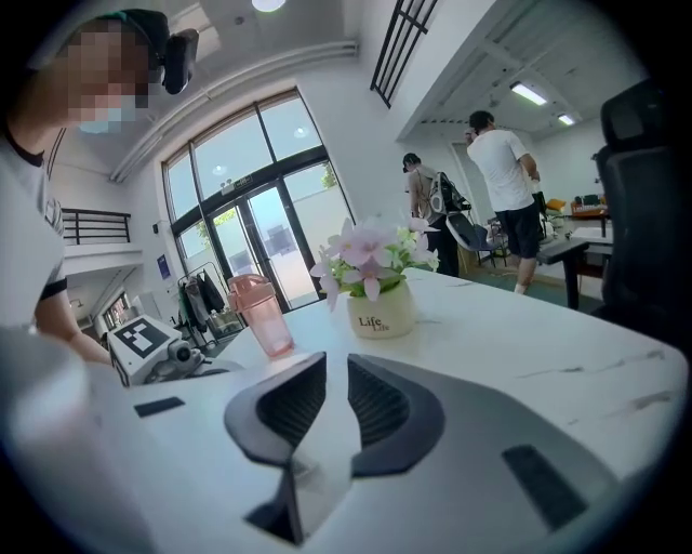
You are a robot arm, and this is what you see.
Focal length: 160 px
From the camera, how far is pixel (477, 207)?
A) 2.45 m
B) 1.30 m

A

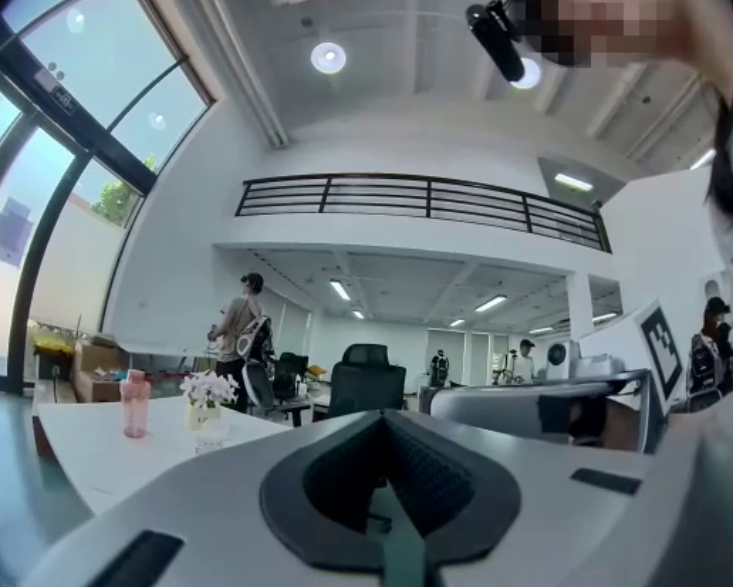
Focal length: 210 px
From the camera, how far is pixel (264, 228)?
A) 1.32 m
B) 6.01 m
C) 0.62 m
D) 2.82 m

D

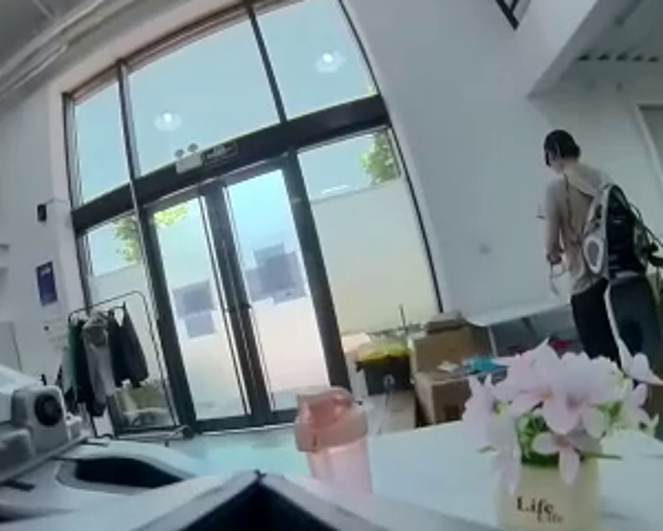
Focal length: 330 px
From the camera, how far is pixel (278, 120)?
A) 24.49 m
B) 3.05 m
C) 6.11 m
D) 12.24 m

B

